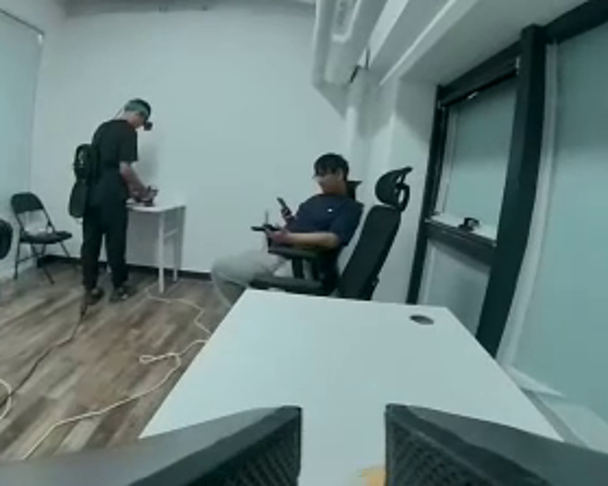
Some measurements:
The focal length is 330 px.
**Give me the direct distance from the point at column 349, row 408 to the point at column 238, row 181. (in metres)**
roughly 2.822 m

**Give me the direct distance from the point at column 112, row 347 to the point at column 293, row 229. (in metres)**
roughly 1.363 m

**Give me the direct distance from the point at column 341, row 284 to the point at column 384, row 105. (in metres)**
roughly 1.379 m

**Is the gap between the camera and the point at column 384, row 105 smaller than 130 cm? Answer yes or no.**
no

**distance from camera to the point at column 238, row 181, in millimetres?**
roughly 3089 mm

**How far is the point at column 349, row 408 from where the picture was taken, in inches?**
roughly 19.0 in

